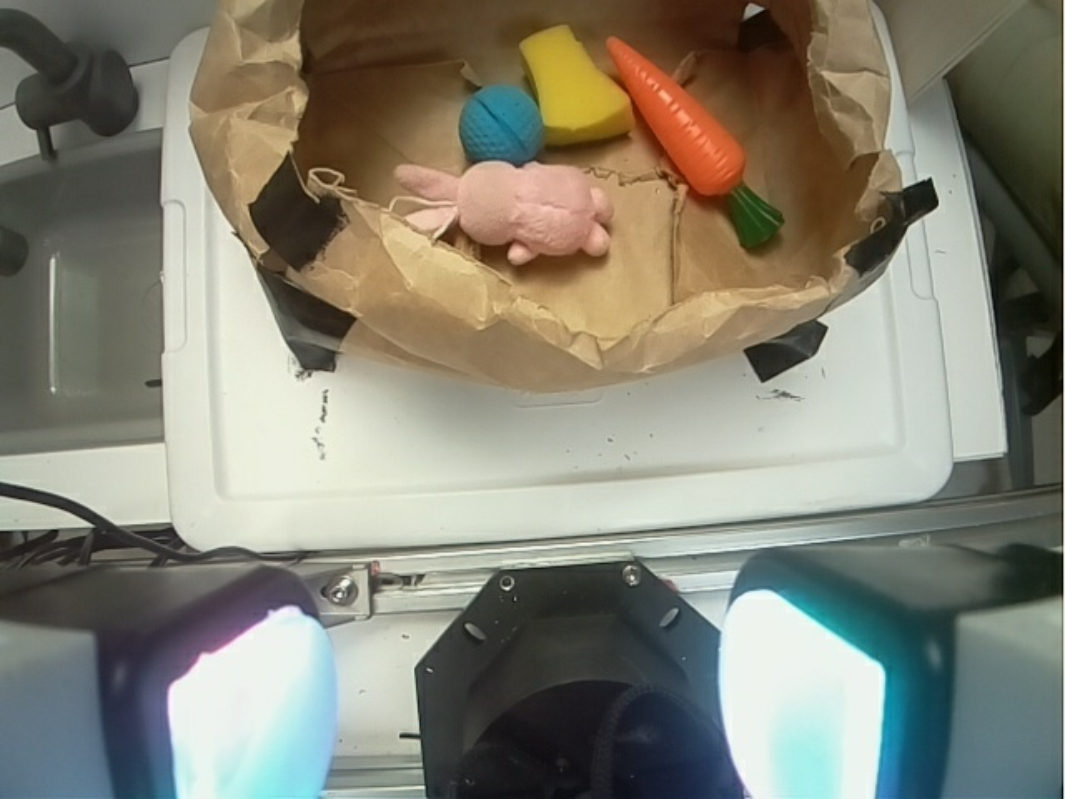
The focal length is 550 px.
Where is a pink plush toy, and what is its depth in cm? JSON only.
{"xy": [538, 208], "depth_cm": 25.0}
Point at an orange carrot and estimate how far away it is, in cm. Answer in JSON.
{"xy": [704, 150], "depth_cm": 26.2}
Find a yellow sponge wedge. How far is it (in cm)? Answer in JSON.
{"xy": [586, 107], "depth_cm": 26.6}
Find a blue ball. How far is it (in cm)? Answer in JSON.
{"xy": [501, 124], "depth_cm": 25.1}
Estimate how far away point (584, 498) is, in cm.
27.9
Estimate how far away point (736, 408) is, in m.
0.28
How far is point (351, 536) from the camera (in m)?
0.28
